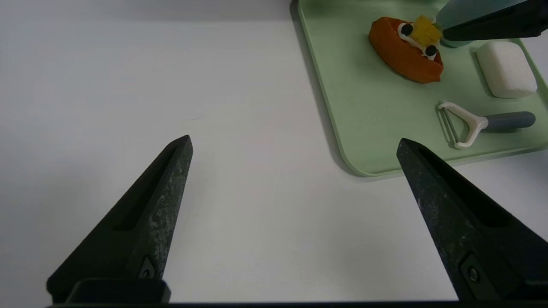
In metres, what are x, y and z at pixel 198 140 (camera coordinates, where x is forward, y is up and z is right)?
(0.278, 0.015, -0.075)

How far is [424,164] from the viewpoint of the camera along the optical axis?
0.108 meters

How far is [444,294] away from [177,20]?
1.378 ft

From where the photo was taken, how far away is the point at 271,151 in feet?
0.957

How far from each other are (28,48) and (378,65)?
396mm

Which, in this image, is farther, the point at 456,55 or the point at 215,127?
the point at 456,55

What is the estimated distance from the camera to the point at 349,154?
1.017ft

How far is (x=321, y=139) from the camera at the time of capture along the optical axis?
12.24 inches

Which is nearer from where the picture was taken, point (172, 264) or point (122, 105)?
point (172, 264)

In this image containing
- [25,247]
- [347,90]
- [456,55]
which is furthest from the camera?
[456,55]

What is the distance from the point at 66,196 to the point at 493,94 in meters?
0.539

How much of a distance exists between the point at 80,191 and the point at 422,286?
1.109 ft

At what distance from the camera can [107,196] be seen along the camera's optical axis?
0.792 feet

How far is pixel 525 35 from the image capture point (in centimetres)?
23.5

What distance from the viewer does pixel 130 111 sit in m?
0.272

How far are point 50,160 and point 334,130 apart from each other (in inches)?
10.92

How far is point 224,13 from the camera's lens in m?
0.342

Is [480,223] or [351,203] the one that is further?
[351,203]

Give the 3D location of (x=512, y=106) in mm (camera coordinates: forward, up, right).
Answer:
(402, 72, 352)

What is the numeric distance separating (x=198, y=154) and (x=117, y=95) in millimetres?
101

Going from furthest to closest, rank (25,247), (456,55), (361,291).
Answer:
(456,55) → (361,291) → (25,247)

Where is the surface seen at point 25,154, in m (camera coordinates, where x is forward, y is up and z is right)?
(0.238, 0.001, -0.216)

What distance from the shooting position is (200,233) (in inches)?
9.77
